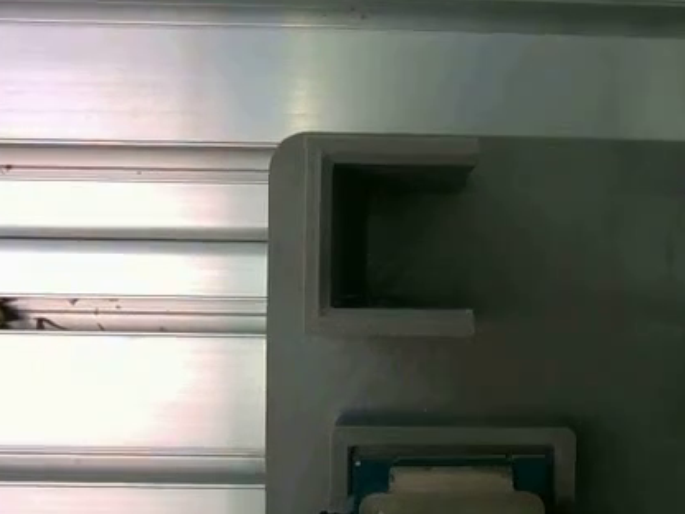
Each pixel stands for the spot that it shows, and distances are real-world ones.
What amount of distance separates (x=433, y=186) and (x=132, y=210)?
79mm

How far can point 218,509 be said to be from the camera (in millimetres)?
171

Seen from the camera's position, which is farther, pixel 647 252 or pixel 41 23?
pixel 41 23

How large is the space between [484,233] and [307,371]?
0.057 metres

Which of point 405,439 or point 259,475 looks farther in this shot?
point 259,475

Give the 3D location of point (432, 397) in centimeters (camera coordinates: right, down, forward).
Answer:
(2.3, 3.5, 16.1)

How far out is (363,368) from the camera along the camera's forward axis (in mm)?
163

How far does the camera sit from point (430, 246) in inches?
6.41

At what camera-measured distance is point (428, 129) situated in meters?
0.169

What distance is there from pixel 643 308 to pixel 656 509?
5.2 centimetres

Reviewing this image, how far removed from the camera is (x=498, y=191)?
161mm

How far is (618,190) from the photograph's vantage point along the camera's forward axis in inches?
6.25

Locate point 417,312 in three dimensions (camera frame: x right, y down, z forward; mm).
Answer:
(15, 11, 126)

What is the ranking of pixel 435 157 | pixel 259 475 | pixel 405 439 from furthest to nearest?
pixel 259 475, pixel 405 439, pixel 435 157

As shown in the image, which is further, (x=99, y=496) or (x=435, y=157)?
(x=99, y=496)

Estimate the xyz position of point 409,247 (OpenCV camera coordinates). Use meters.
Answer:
(0.017, -0.002, 0.163)

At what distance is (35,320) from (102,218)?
1.29 inches

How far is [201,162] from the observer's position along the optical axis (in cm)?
17.5

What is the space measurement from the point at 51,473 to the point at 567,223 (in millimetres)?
149

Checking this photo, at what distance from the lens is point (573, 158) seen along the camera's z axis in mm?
160

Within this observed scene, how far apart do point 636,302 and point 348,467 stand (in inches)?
3.24

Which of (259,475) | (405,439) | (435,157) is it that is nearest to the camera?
(435,157)

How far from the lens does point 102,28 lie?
0.177 m
